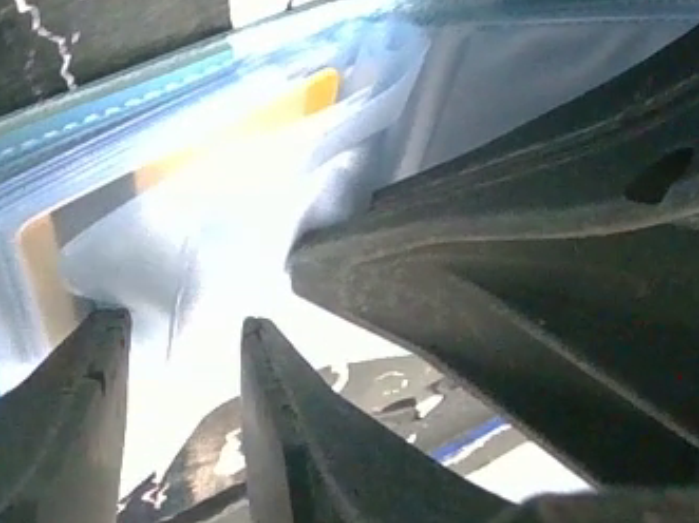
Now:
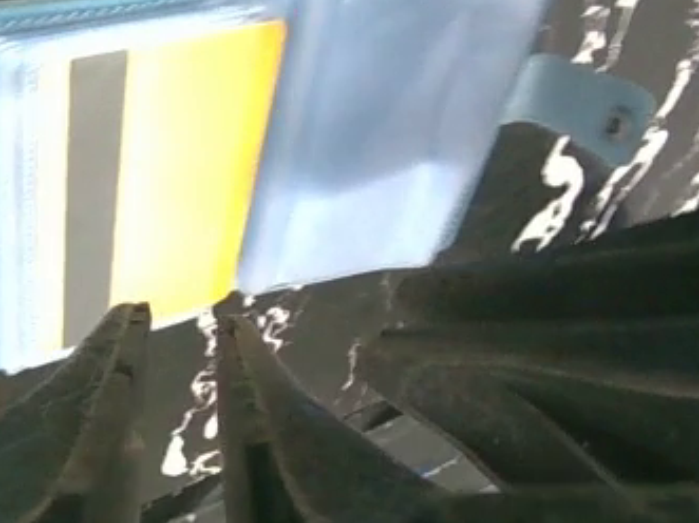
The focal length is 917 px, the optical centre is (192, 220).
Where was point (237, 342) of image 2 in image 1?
on the gripper
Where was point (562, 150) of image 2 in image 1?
out of view
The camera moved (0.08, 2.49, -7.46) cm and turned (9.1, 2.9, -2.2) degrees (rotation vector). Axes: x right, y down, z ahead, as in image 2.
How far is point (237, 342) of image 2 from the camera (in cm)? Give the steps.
Same point in image 1: it moves with the camera, so can't triangulate
Depth: about 12.5 cm
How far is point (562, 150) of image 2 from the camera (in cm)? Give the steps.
Same point in image 1: out of view, so can't triangulate
Depth: about 30.9 cm
